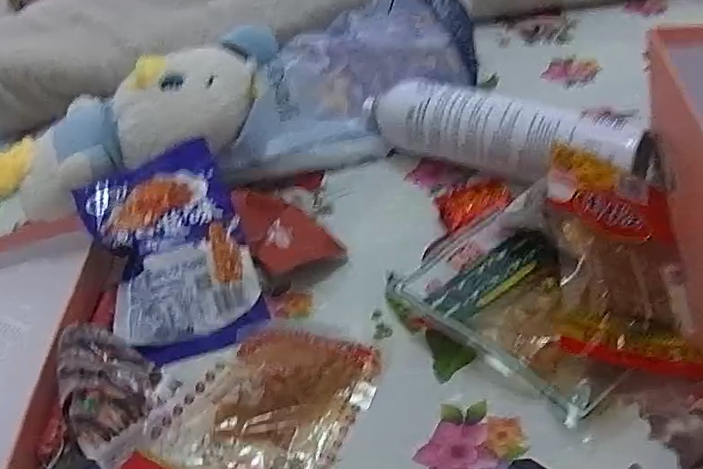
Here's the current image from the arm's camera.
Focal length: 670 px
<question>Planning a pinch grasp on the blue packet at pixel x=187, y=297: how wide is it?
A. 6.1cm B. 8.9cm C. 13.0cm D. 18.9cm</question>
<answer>B</answer>
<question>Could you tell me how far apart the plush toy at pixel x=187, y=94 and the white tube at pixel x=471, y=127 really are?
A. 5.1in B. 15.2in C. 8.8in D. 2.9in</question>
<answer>C</answer>
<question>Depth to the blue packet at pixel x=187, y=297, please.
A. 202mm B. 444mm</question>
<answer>B</answer>
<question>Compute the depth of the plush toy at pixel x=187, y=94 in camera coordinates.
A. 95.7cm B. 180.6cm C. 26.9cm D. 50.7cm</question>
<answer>D</answer>
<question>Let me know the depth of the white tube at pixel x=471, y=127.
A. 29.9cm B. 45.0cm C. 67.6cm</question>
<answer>B</answer>
